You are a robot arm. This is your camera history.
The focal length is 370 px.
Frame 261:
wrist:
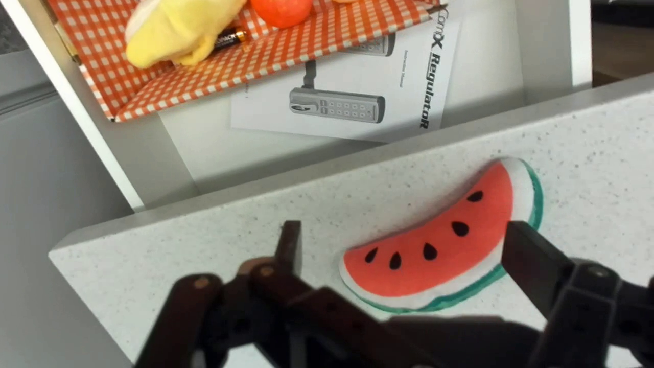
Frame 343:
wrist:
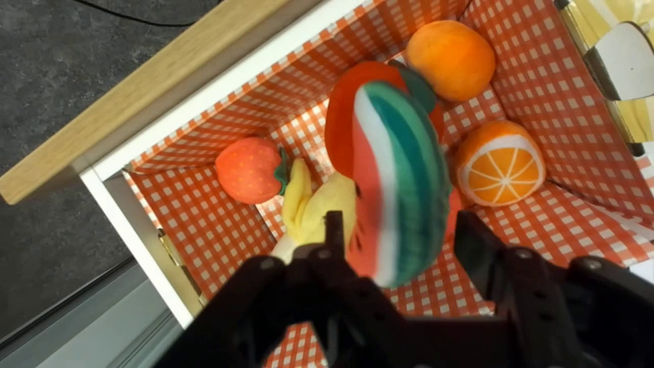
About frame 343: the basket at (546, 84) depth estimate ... 20.9 centimetres.
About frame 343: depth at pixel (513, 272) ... 10.8 centimetres.
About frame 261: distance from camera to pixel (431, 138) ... 24.5 centimetres.
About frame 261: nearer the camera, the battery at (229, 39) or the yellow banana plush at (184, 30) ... The yellow banana plush.
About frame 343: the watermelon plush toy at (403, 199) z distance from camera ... 16.4 centimetres.
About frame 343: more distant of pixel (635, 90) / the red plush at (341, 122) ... The red plush at (341, 122).
